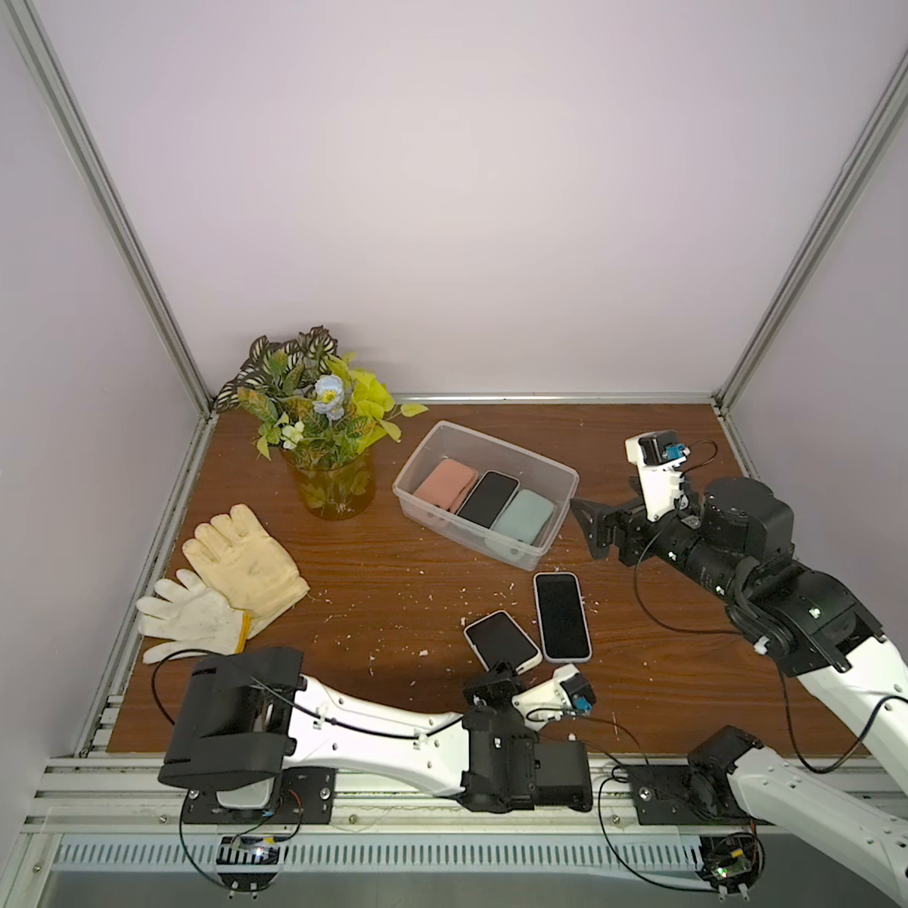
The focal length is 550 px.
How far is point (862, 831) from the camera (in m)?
0.505
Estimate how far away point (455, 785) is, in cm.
48.4
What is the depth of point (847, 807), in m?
0.536
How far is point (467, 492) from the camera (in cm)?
106.2
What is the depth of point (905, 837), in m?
0.484
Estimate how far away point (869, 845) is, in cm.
49.3
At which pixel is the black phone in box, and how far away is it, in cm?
(486, 504), 104.6 cm
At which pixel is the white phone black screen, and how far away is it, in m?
(560, 603), 0.920 m
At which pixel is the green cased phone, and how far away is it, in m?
(526, 509), 1.036 m
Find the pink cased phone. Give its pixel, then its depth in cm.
(448, 486), 106.6 cm
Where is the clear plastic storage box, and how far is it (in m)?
(497, 499), 1.048 m
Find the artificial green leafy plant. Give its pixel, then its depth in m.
(318, 408), 0.870 m
